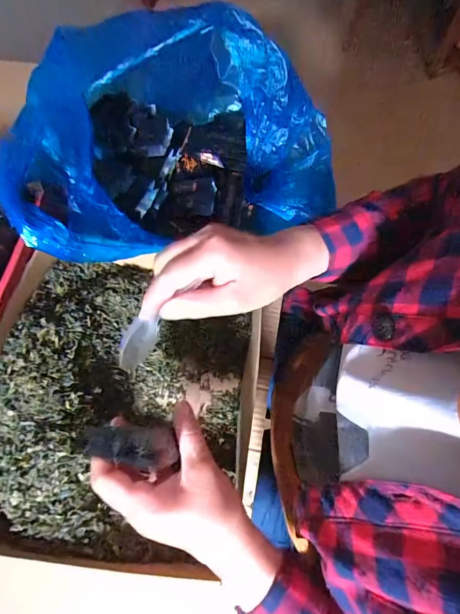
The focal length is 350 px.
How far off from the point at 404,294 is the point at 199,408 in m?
0.28

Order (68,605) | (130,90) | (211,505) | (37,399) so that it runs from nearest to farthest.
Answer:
(211,505) → (37,399) → (68,605) → (130,90)

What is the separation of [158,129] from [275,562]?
55.7cm

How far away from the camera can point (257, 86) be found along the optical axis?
0.39 m

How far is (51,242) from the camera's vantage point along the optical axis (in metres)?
0.34

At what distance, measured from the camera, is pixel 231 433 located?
1.352ft

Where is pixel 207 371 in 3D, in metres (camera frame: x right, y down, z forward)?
(-0.028, 0.082, 0.446)

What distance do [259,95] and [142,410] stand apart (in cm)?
39.5

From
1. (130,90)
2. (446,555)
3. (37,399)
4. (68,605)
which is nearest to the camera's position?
(446,555)

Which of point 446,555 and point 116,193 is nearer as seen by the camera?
point 446,555

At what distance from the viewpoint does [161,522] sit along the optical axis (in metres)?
0.27

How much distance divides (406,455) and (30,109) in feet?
1.68

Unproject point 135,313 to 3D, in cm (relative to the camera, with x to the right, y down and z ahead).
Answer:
(-11.7, 0.8, 43.3)

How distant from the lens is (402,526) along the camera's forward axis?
0.633ft

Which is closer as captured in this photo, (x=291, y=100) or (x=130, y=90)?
(x=291, y=100)

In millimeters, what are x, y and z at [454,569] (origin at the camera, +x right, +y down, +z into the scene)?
(108, 127, 167)

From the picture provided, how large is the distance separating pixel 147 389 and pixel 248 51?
0.40 m

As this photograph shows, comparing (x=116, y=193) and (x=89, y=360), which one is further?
(x=116, y=193)

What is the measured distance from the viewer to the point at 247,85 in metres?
0.39

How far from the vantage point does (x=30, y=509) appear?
32.3cm

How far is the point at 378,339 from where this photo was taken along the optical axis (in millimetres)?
245

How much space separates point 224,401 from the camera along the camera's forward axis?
0.43m

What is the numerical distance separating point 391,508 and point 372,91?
0.54 meters
